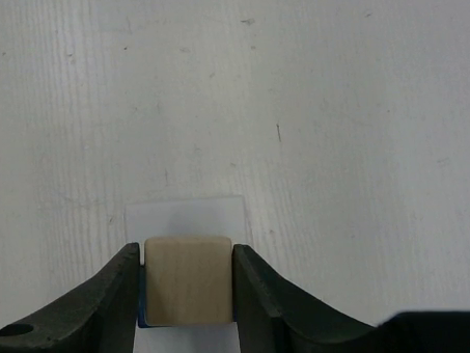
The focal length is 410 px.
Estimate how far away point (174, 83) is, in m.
0.214
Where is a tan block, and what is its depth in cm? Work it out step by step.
Pixel: (188, 267)
Edges: (188, 237), (189, 323)
Size in the image = √((189 - 188)² + (323 - 237)²) = 86 px
True size ≈ 2.8 cm
Depth = focal length × true size / size in the image = 410 × 2.8 / 86 = 13.3 cm
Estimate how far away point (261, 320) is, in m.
0.085
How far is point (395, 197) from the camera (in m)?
0.208
